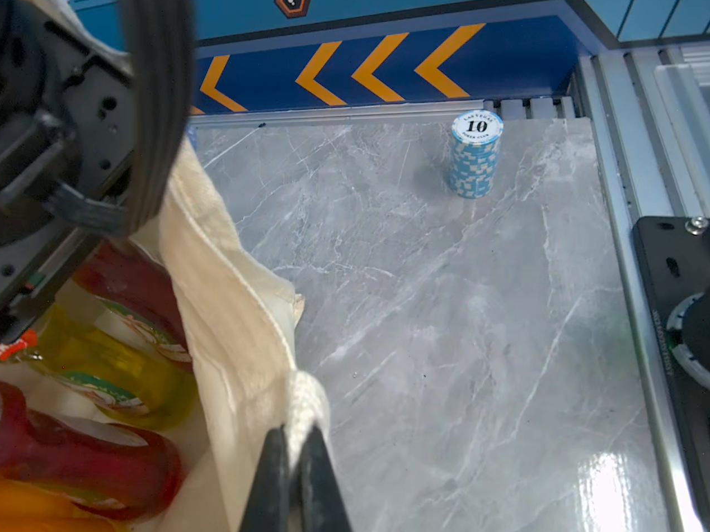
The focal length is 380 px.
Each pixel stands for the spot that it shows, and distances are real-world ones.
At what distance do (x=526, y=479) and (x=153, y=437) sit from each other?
257 mm

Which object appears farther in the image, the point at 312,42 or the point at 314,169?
the point at 312,42

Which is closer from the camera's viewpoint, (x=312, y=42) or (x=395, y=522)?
(x=395, y=522)

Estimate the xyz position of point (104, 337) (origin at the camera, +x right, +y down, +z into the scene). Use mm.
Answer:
(-159, 43, 221)

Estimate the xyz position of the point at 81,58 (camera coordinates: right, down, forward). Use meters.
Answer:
(-0.097, -0.069, 0.115)

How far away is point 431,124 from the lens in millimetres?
442

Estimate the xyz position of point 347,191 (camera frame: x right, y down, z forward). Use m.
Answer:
(-0.012, -0.077, 0.409)

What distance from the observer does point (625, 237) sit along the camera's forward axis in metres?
0.348

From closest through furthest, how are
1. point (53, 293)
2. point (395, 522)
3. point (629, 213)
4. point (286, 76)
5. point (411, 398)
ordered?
point (53, 293) → point (395, 522) → point (411, 398) → point (629, 213) → point (286, 76)

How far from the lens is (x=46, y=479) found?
18.4 centimetres

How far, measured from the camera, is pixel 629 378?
0.296m

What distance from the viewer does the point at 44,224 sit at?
98mm

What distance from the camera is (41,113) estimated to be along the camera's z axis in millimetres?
69

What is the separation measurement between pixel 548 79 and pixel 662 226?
239mm

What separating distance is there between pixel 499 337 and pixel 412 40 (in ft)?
1.168

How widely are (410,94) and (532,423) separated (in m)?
0.414

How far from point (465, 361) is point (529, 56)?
0.365m

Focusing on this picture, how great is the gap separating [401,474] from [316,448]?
0.716ft

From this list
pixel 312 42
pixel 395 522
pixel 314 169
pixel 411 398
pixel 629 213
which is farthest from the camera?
pixel 312 42

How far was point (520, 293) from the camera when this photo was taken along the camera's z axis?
1.094 feet

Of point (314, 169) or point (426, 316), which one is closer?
point (426, 316)

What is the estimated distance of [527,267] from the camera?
34.4 centimetres

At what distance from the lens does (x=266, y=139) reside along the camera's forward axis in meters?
0.468
